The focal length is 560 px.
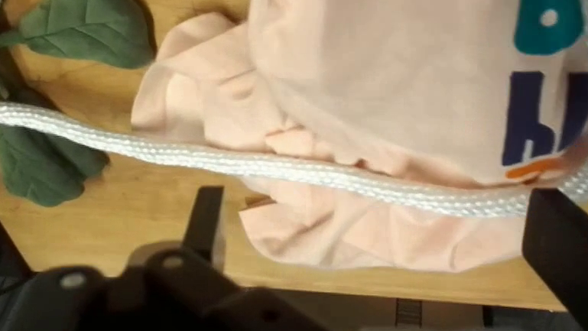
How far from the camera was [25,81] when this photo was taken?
361mm

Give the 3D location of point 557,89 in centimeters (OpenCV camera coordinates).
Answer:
(9.2, -2.7, 20.0)

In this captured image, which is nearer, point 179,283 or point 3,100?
point 179,283

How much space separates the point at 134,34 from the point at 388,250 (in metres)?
0.185

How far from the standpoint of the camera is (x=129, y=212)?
16.75 inches

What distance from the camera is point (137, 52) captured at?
1.030ft

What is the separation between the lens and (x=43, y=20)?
309 millimetres

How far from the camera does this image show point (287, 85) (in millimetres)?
235

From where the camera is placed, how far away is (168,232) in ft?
1.412

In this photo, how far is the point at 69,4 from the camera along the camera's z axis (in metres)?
0.297

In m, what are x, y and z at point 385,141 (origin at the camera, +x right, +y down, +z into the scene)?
(0.043, -0.011, 0.265)

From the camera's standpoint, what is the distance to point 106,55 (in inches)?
12.58

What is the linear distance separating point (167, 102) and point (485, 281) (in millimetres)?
240

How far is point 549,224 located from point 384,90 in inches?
3.81

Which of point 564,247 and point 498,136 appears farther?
point 498,136

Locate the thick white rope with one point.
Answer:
[207,157]

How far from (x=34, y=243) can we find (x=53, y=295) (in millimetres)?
419

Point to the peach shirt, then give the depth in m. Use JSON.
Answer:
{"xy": [407, 27], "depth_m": 0.205}

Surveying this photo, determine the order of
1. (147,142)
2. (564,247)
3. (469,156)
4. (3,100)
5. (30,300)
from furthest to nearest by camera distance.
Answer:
1. (3,100)
2. (147,142)
3. (469,156)
4. (564,247)
5. (30,300)
